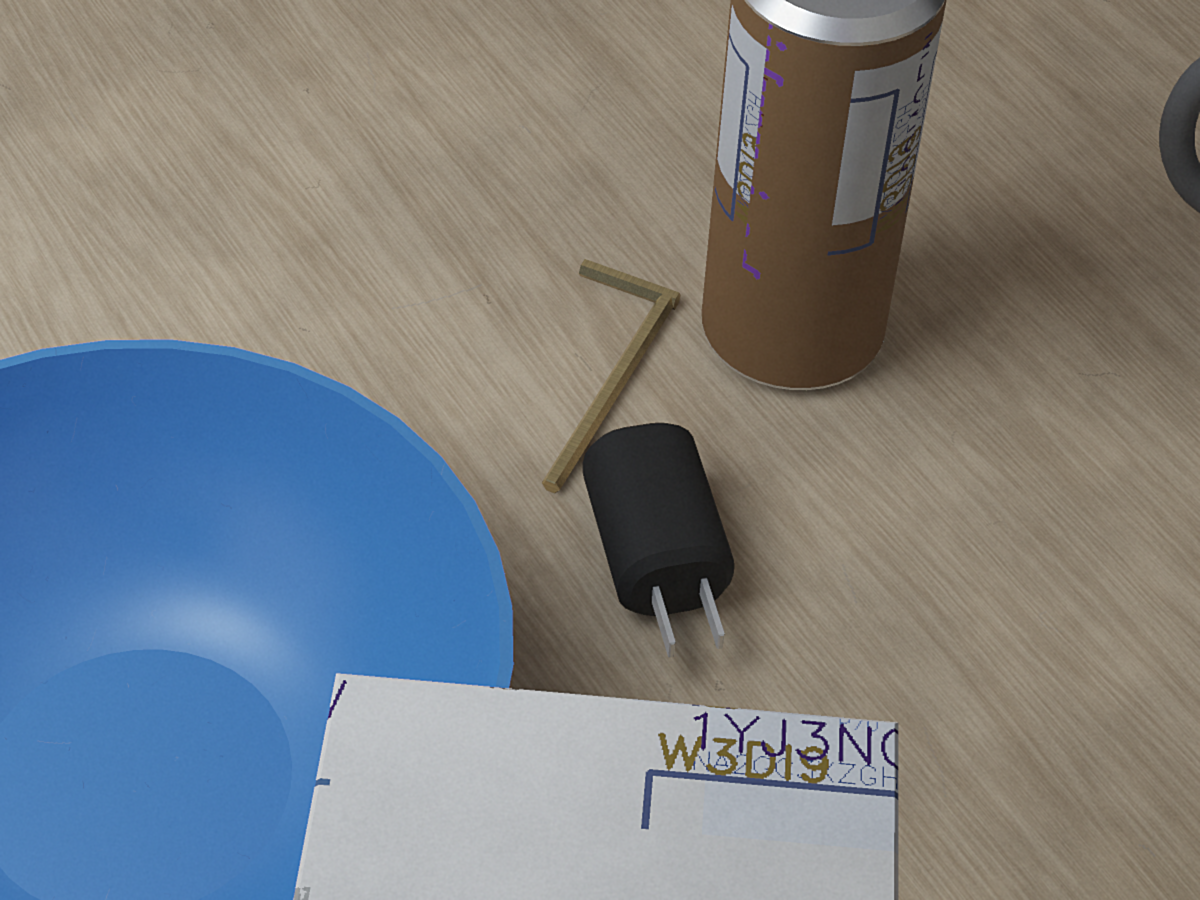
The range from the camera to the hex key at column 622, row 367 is 652 millimetres.
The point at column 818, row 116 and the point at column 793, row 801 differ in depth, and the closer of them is the point at column 793, row 801.
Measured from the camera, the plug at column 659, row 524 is 588 millimetres away.
